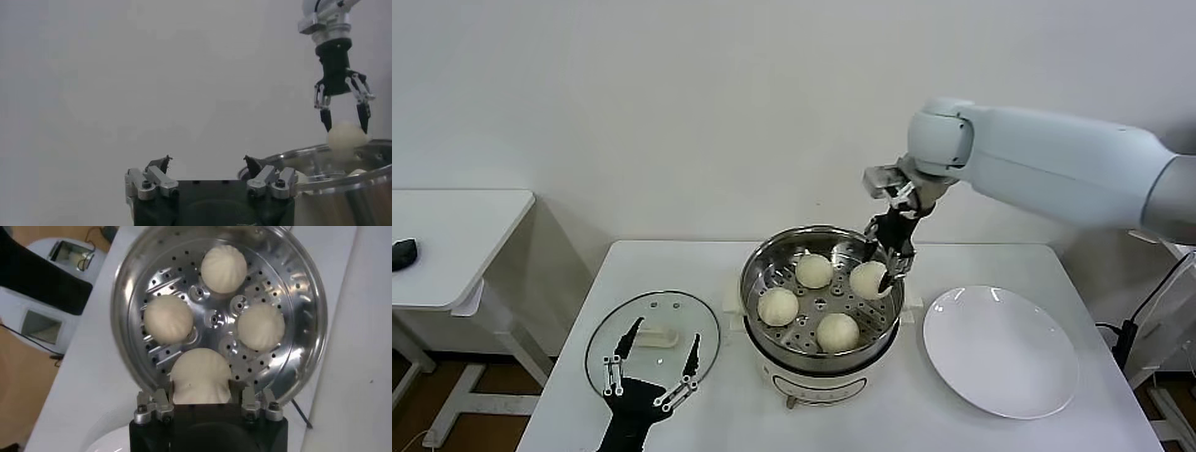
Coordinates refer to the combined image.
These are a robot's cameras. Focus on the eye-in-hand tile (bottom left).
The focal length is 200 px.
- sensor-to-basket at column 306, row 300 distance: 30.5cm
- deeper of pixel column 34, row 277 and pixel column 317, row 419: pixel column 34, row 277
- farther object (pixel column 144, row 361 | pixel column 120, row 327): pixel column 144, row 361
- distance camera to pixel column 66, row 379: 45.0cm
